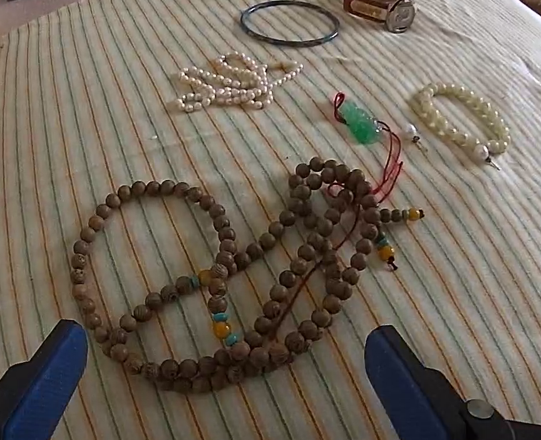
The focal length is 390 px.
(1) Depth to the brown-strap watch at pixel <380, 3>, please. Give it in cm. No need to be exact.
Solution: It's 25 centimeters away.
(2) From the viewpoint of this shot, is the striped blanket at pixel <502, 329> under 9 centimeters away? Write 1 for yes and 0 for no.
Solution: 0
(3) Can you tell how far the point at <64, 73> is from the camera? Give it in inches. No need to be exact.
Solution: About 8 inches from the camera.
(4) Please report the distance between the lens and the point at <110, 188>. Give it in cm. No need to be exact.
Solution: About 16 centimeters.
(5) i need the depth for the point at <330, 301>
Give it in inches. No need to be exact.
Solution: Roughly 6 inches from the viewpoint.
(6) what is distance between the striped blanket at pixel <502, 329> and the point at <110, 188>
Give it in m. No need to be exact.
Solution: Straight line: 0.19 meters.
